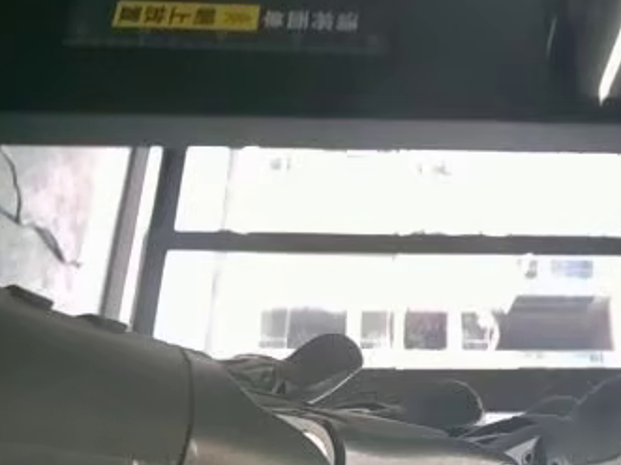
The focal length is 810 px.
Looking at point (560, 259) and point (94, 130), the one further back is point (560, 259).
Point (353, 194) lies at roughly 3.7 metres from the camera.
The distance of point (94, 130) from point (560, 259) is about 3.1 metres.
Of point (543, 330) and point (177, 130), the lower depth value goes to point (177, 130).
